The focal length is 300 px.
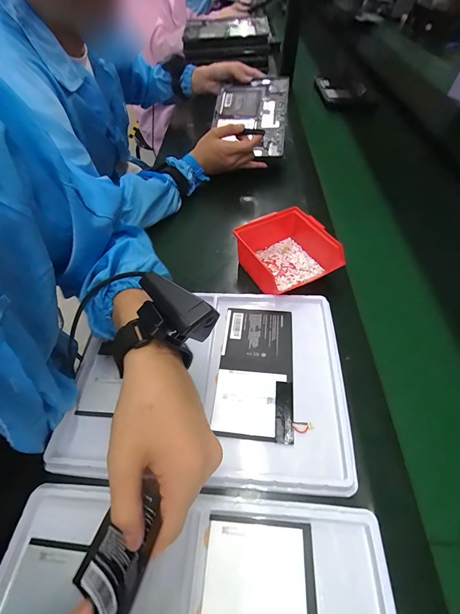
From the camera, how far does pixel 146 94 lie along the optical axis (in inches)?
32.81

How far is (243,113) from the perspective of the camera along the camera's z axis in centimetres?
69.3

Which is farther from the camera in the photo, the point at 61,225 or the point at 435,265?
the point at 435,265

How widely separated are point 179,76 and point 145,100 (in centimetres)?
12.0

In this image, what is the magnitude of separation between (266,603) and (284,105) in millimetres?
860

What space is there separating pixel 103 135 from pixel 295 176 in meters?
0.43

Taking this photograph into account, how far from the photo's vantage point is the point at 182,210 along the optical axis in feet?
2.16

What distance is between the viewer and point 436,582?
10.36 inches

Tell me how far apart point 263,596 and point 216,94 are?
3.035ft

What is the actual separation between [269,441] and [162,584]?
14.8cm

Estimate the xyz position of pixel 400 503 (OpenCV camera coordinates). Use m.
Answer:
(0.168, 0.193, 0.295)

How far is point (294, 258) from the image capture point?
50.0 cm

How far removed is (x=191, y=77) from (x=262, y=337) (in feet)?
2.53

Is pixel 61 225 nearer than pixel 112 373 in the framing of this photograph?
Yes

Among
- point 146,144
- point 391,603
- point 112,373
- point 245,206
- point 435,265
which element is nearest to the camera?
point 391,603

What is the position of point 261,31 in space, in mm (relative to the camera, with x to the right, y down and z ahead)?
(98, -854, 926)

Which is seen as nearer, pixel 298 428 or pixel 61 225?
pixel 61 225

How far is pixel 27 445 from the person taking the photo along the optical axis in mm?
288

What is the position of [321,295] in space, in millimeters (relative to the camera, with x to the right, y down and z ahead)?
(130, -16, 426)

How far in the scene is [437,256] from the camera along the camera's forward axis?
3.407 feet

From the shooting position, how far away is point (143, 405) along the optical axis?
214 mm

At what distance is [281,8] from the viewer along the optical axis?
1.82m

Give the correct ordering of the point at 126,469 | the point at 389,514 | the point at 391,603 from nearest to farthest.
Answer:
the point at 126,469 < the point at 391,603 < the point at 389,514
